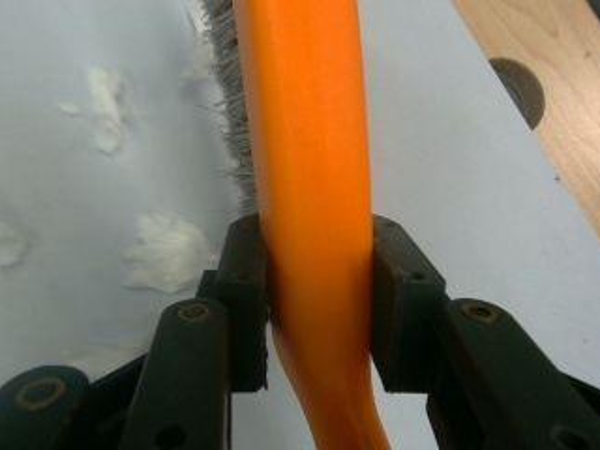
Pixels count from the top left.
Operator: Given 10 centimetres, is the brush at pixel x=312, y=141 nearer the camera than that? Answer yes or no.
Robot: Yes
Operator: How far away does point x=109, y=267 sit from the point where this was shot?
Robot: 17.6 centimetres
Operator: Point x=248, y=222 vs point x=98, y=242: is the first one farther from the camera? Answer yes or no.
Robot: No
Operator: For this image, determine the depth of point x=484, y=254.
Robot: 20.9 centimetres
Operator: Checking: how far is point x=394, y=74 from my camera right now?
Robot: 21.3 centimetres
